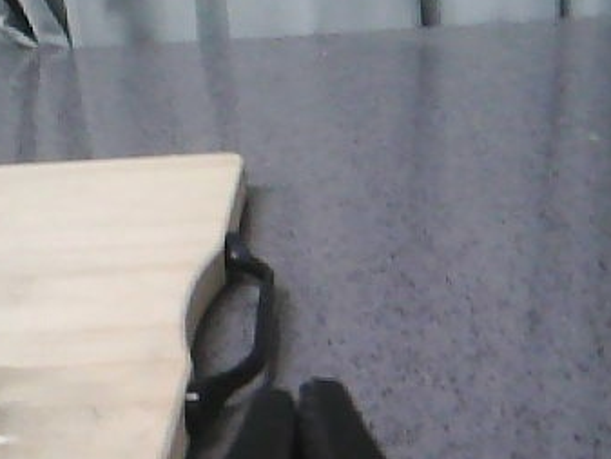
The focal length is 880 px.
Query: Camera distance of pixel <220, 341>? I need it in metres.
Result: About 0.312 metres.
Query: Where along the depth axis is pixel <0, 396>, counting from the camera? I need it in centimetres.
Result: Close to 25.8 centimetres.
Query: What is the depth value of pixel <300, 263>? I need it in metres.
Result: 0.361 metres from the camera.
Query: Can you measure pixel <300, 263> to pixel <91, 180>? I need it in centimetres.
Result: About 11.4 centimetres.
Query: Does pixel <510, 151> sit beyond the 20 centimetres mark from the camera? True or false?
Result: true
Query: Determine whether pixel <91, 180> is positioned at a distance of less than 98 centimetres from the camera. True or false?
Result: true
